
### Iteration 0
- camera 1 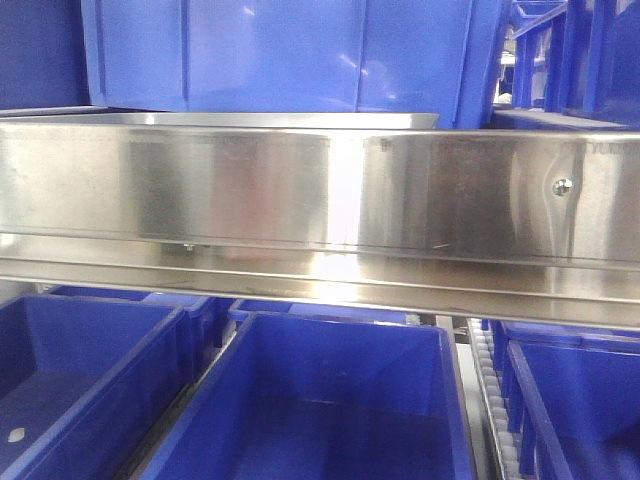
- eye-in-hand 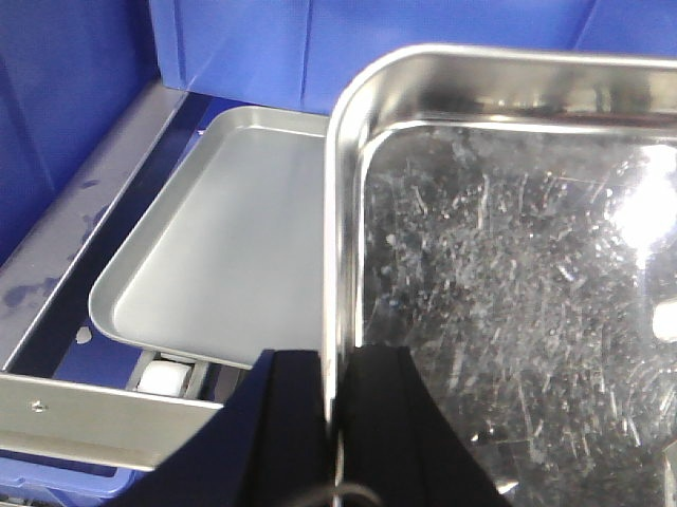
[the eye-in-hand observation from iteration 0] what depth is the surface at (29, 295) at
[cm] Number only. 30.7

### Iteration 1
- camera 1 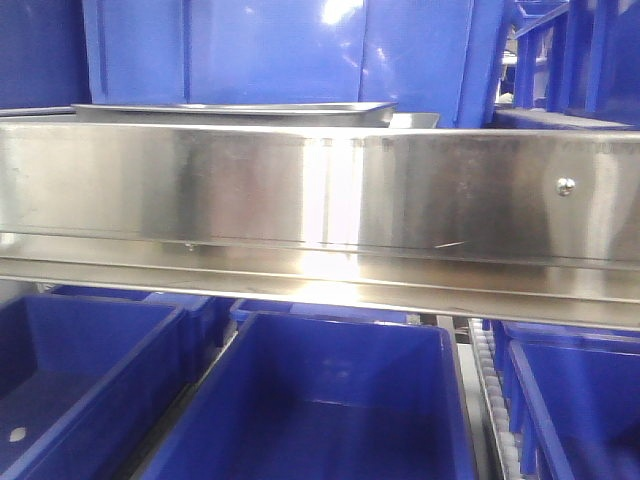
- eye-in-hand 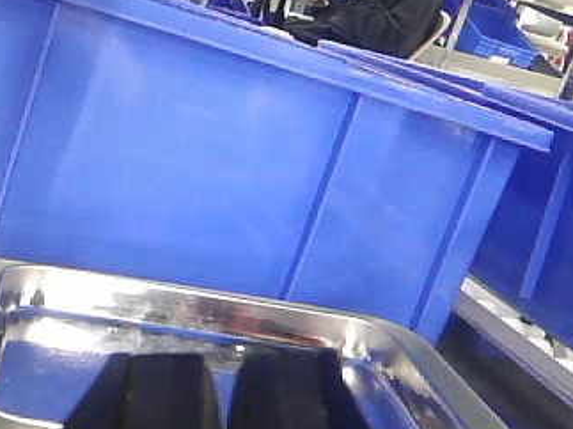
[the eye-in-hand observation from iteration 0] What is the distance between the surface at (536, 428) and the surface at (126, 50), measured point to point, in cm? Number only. 44.4
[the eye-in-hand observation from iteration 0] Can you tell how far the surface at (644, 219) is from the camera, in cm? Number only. 18.3
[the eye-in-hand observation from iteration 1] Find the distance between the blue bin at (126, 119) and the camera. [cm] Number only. 51.3
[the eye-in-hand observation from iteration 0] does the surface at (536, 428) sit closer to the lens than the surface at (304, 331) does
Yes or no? yes
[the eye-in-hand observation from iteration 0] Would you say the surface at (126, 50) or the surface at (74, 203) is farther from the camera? surface at (126, 50)
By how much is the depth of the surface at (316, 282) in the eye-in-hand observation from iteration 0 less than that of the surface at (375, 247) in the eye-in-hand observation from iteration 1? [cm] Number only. 24.8
